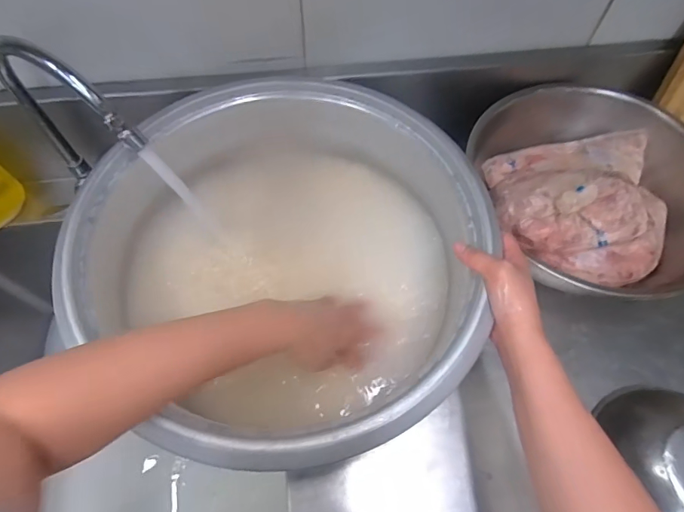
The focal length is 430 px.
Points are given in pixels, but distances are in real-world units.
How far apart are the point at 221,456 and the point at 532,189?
486 millimetres

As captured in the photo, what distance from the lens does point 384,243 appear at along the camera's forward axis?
55.1 centimetres

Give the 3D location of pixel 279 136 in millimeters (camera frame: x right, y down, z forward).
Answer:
(-81, -155, 563)

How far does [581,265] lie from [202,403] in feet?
1.63

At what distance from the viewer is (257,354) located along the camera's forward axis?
0.36m

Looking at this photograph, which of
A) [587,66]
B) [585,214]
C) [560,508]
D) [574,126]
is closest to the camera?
[560,508]

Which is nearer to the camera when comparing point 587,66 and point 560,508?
point 560,508

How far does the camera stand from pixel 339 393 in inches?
18.11

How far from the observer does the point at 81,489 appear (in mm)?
745

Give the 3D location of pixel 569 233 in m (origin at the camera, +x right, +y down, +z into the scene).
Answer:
(0.281, -0.028, 0.540)

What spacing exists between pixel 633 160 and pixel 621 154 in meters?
0.02

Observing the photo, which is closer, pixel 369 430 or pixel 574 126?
pixel 369 430

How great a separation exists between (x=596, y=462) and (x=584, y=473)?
0.039 ft

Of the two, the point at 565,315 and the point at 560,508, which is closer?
the point at 560,508

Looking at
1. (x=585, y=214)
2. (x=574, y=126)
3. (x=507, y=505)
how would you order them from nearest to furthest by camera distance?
(x=507, y=505) → (x=585, y=214) → (x=574, y=126)

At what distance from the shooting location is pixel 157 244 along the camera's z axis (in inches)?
20.42

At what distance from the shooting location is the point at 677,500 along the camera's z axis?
0.43m

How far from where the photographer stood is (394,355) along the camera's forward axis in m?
0.49

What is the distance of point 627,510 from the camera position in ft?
0.98

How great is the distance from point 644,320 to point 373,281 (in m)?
0.37

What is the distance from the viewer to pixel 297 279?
0.53 meters

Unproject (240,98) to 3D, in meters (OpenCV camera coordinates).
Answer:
(-0.126, -0.196, 0.538)

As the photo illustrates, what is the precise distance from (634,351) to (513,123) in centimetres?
34.0
